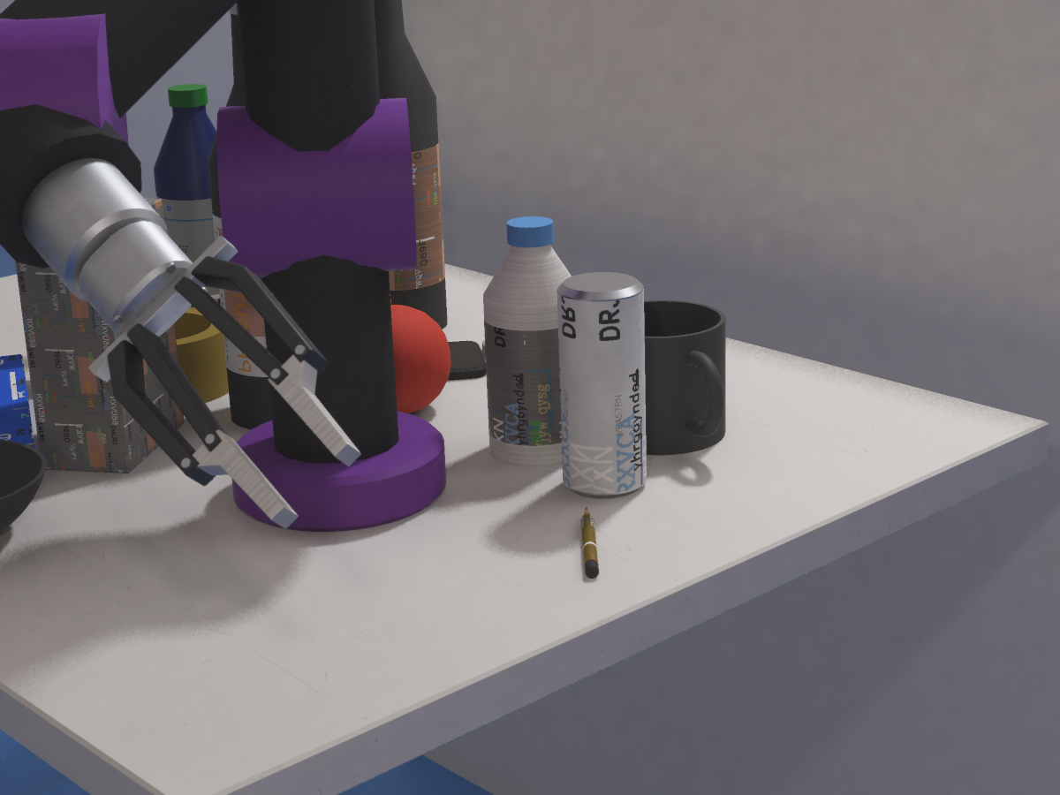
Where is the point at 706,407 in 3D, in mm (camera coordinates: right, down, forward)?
(116, 7, 1239)

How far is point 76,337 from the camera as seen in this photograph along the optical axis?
121.4 cm

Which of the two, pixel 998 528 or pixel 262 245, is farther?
pixel 998 528

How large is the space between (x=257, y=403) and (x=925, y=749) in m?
0.68

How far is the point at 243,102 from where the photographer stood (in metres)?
1.25

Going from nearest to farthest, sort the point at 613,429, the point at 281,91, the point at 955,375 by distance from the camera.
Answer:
the point at 281,91 → the point at 613,429 → the point at 955,375

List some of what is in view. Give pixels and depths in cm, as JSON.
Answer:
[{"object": "bottle", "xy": [525, 348], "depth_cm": 120.0}, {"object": "pen", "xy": [589, 545], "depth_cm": 108.4}]

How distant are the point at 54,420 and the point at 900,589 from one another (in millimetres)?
736

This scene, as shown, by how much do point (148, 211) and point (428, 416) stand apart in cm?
46.8

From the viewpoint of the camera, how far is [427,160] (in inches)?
57.98

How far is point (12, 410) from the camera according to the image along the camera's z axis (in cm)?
129.1

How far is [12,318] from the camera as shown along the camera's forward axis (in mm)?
1598

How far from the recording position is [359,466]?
1140 millimetres

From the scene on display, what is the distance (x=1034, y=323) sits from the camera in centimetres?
142.7

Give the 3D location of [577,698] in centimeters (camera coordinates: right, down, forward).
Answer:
(4.9, 31.4, 196.1)

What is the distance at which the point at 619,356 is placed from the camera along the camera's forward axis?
1.14 m

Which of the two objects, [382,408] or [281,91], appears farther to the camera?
[382,408]

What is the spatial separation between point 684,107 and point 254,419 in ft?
1.76
